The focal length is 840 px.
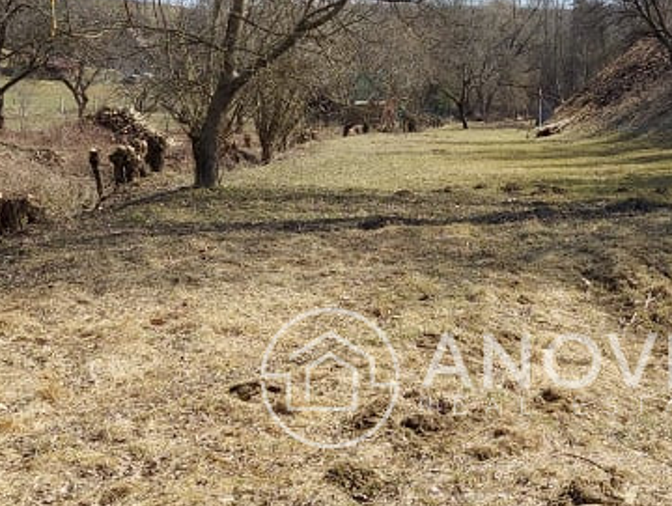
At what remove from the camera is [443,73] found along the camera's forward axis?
46006mm

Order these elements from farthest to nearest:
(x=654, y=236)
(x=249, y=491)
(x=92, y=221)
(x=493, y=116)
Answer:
(x=493, y=116)
(x=92, y=221)
(x=654, y=236)
(x=249, y=491)

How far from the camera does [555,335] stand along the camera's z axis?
526 centimetres

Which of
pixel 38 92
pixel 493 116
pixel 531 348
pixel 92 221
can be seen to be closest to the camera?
pixel 531 348

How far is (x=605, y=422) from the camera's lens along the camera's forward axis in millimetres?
4035

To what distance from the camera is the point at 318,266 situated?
23.6 feet

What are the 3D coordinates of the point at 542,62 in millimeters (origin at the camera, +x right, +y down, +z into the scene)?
(13528, -12287, 55453)

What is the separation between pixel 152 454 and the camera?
3.81 metres

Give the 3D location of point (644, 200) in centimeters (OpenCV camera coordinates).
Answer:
(374, -66, 993)

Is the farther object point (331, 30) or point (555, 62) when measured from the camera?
point (555, 62)

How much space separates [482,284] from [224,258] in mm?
2288

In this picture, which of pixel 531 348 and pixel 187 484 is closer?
pixel 187 484

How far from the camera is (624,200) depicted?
1012 centimetres

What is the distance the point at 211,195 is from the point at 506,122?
1520 inches

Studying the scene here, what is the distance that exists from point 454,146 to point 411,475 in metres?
22.2

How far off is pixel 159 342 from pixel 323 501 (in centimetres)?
221

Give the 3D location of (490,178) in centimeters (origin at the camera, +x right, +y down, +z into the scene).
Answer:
(252, -120, 1373)

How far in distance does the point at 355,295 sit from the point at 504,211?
13.5 feet

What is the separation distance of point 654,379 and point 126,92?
15.2 m

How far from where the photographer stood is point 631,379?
15.2ft

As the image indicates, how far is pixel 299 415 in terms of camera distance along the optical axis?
4.17 meters

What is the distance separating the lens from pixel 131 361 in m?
4.95

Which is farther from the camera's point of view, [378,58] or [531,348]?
[378,58]
